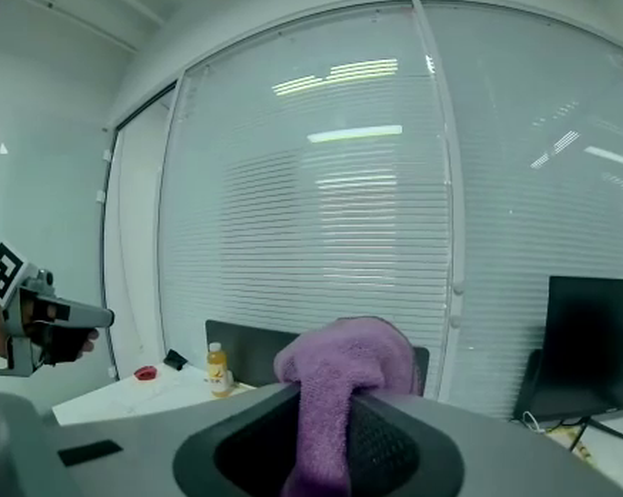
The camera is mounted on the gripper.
Prompt: Which has the larger depth value, the point at [422, 291] or the cloth seen at [332, 399]?
Response: the point at [422, 291]

Prompt: From the camera, how far is the point at [190, 358]?
Response: 84.7 centimetres

Prompt: how far between the point at [452, 207] and the cloth seen at [332, 399]
Response: 61.9 centimetres

Prompt: Need to know if the point at [197, 178] is further from the camera than the point at [452, 207].
Response: yes

Prompt: Judging by depth only, is the point at [133, 268] nearer to the viewer than the point at [435, 161]?
Response: no

